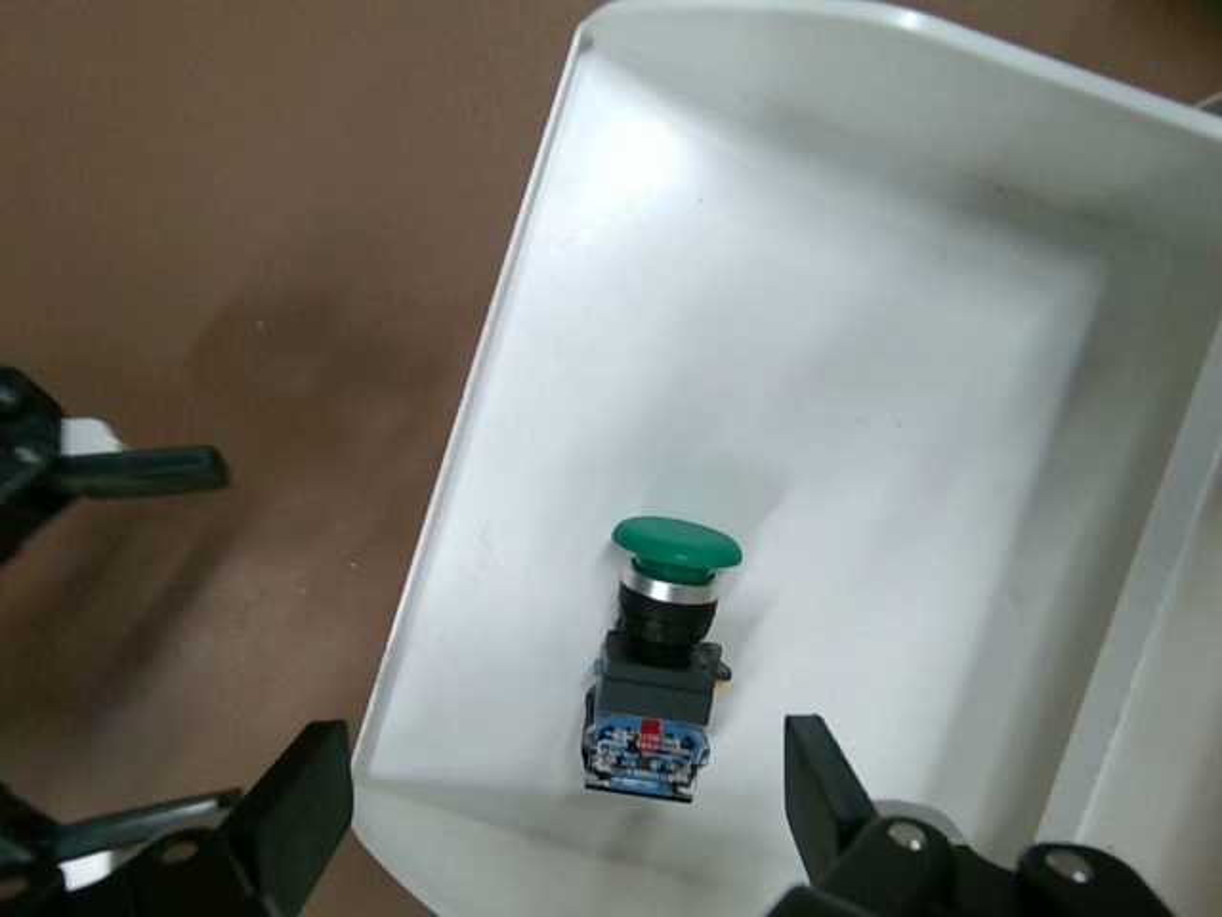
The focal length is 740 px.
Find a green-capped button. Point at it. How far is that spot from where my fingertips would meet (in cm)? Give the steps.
Where the fingertips would meet: pixel (566, 730), depth ≈ 16.4 cm
Green-capped button: pixel (680, 553), depth ≈ 20.9 cm
Forward = object depth − fingertip depth = 20.9 − 16.4 = 4.5 cm
Right of the fingertips ≈ 2.9 cm
Down from the fingertips ≈ -3.4 cm
Straight-line distance = √(forward² + right² + down²) = √(4.5² + 2.9² + (-3.4)²) = 6.3 cm
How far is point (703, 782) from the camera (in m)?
0.25
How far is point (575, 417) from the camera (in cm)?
23.4
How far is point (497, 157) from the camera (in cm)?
30.5
